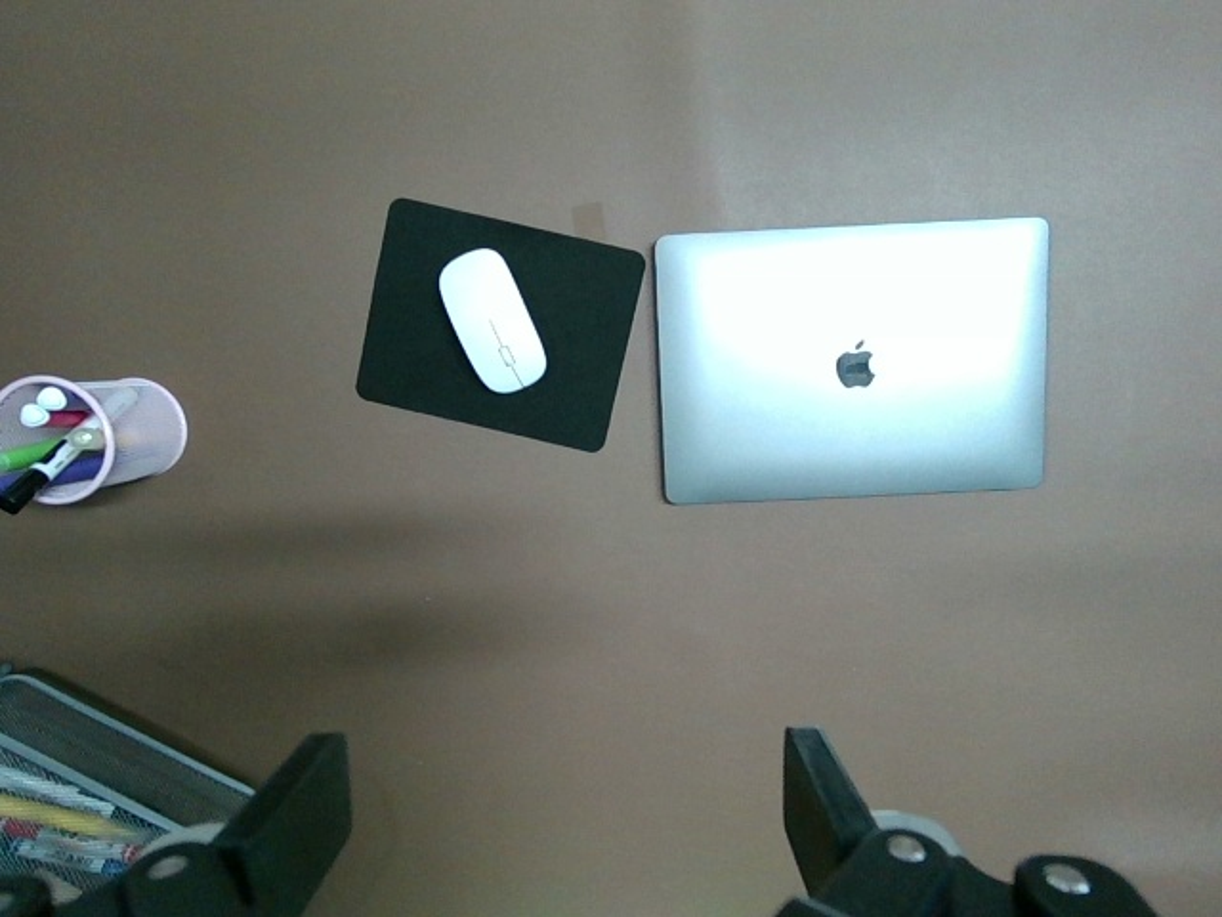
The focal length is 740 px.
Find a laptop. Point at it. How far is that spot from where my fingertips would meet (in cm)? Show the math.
Where the fingertips would meet: at (570, 746), depth ~ 16.4 cm
Laptop: at (846, 362), depth ~ 58.0 cm
Ahead = object depth - fingertip depth = 58.0 - 16.4 = 41.6 cm
Right of the fingertips ~ 19.1 cm
Down from the fingertips ~ -14.4 cm
Straight-line distance = sqrt(ahead**2 + right**2 + down**2) = sqrt(41.6**2 + 19.1**2 + (-14.4)**2) = 48.0 cm
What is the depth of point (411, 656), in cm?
63.0
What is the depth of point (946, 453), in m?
0.59
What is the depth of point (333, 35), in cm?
56.5
